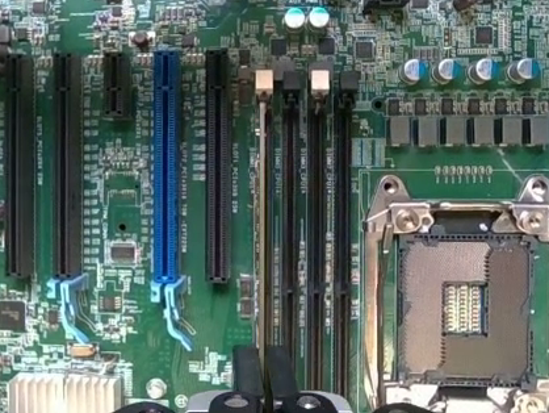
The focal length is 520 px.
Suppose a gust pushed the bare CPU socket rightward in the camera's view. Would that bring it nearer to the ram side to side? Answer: no
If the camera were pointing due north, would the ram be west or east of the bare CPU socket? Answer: west
